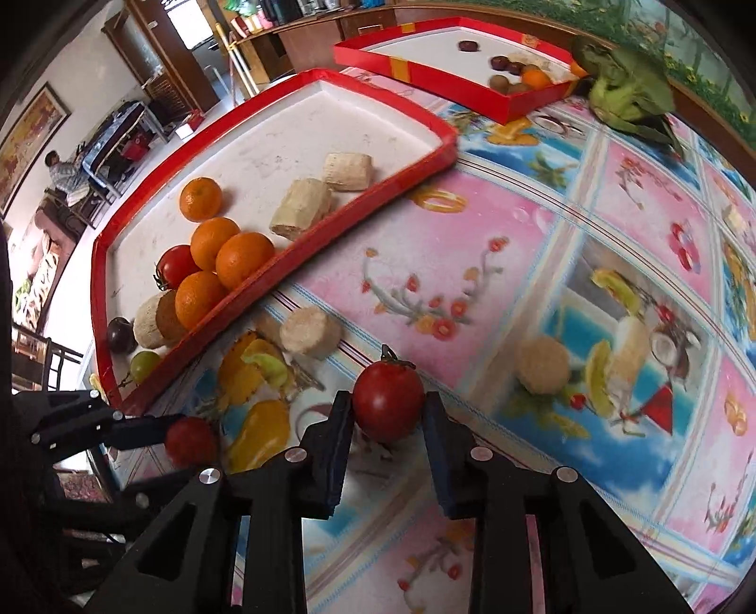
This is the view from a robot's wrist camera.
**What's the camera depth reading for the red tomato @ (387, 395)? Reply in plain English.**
From the lens, the red tomato @ (387, 395) is about 4.2 inches away.

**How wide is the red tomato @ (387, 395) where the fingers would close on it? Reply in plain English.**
The real width of the red tomato @ (387, 395) is roughly 1.2 inches.

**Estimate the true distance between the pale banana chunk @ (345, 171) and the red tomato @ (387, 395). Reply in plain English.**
The distance separating the pale banana chunk @ (345, 171) and the red tomato @ (387, 395) is roughly 5.2 inches.

